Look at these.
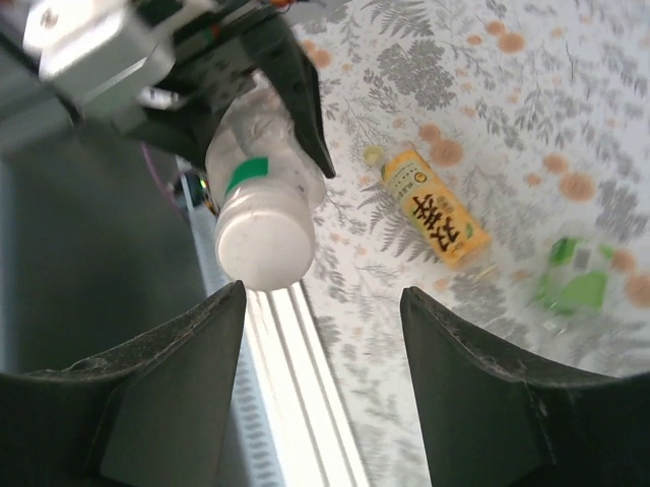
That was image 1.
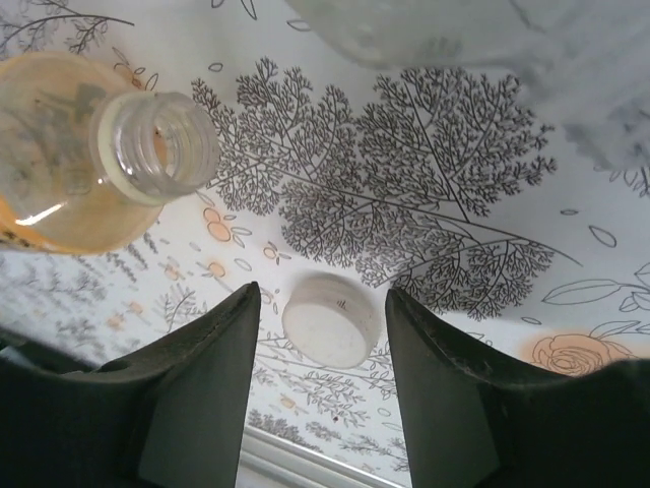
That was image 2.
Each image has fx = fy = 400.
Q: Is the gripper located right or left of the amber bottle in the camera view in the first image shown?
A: Left
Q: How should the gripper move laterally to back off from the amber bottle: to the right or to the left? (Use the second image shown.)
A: Right
